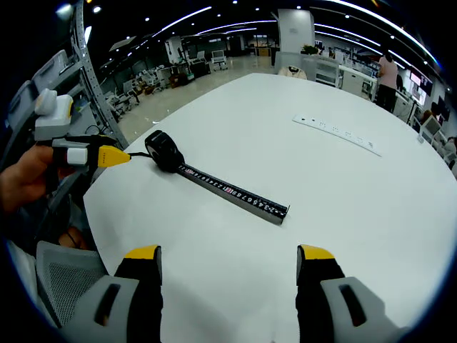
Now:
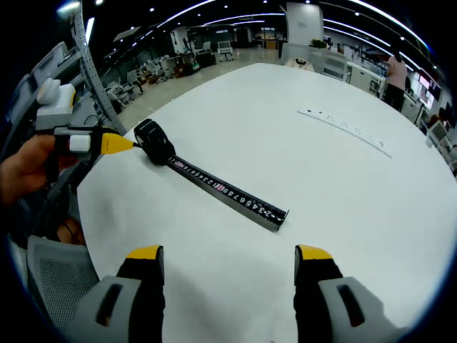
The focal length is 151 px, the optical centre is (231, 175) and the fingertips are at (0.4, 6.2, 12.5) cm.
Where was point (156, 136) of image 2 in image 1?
[168, 146]
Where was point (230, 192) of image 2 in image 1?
[239, 194]
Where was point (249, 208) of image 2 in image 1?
[256, 206]
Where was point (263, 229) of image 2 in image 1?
[268, 223]
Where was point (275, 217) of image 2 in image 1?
[279, 212]
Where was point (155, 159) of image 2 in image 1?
[165, 168]
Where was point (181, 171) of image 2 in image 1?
[191, 177]
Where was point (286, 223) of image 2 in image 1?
[289, 216]
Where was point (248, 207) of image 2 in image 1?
[255, 205]
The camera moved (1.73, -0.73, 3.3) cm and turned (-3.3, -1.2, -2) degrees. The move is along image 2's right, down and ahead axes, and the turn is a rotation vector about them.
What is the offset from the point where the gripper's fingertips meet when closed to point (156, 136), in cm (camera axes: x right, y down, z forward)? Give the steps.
Same point in image 1: (168, 146)
Lens distortion: too large to triangulate
Estimated depth ≈ 24.6 cm
Right of the camera ≈ -13.7 cm
Down from the camera ≈ -7.1 cm
From the fingertips = (right, down, depth) − fingertips = (-13.7, -7.1, 24.6) − (0.4, 6.2, 12.5) = (-14.1, -13.3, 12.1) cm
Is that point where the fingertips would close? no
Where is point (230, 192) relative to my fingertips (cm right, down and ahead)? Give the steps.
Same point in image 1: (239, 194)
Lens distortion: too large to triangulate
Estimated depth ≈ 21.1 cm
Right of the camera = (x − centre x) × depth / focal length = (230 − 231) × 21.1 / 151 = -0.1 cm
Down from the camera = (y − centre y) × depth / focal length = (192 − 175) × 21.1 / 151 = 2.4 cm
From the fingertips = (right, down, depth) − fingertips = (-0.1, 2.4, 21.1) − (0.4, 6.2, 12.5) = (-0.5, -3.8, 8.6) cm
Is that point where the fingertips would close? no
